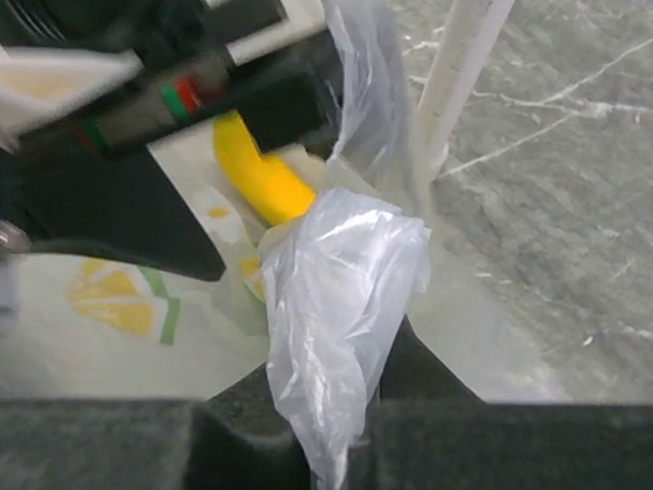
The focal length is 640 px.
estimated 3D distance, the banana @ (258, 178) to the spot at (335, 292) (cm):
32.5
est. distance the bag @ (339, 286) to the spot at (151, 110) (cm):
10.2
camera-to-bag @ (339, 286) distance (cm):
9.2
depth of the spot at (151, 110) (cm):
17.2
the spot at (530, 74)/the spot at (335, 292) farther from lens:
spot at (530, 74)
the spot at (545, 385) depth estimate (cm):
43.4
